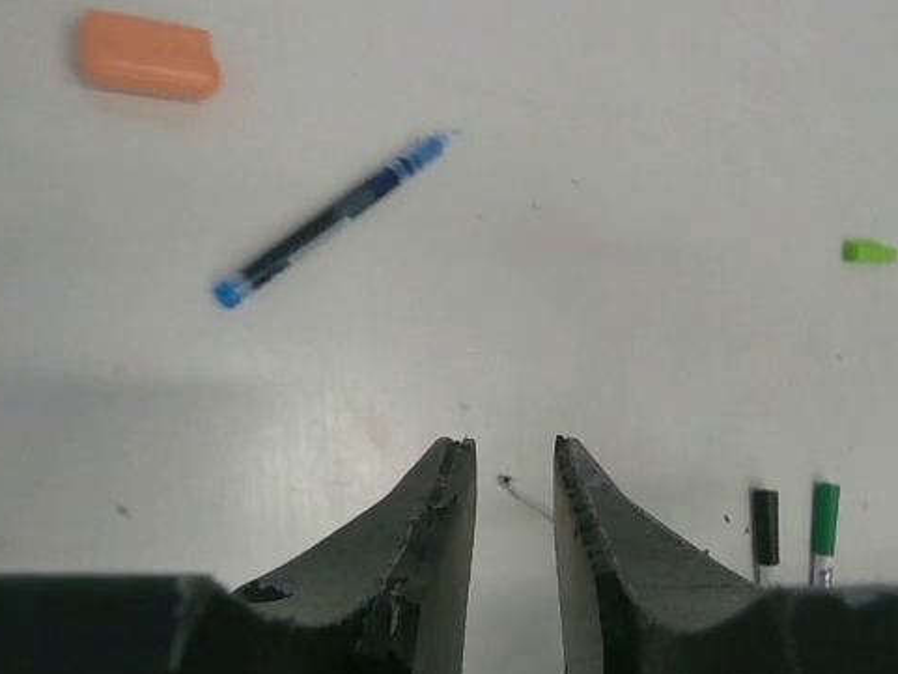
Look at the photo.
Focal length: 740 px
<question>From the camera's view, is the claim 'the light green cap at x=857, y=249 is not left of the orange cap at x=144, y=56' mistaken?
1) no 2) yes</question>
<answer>1</answer>
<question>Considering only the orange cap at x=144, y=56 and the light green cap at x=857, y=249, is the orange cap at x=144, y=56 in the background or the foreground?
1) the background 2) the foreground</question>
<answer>2</answer>
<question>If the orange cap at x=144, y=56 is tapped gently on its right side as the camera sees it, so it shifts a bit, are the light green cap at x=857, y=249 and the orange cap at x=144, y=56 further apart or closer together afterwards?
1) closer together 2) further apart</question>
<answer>2</answer>
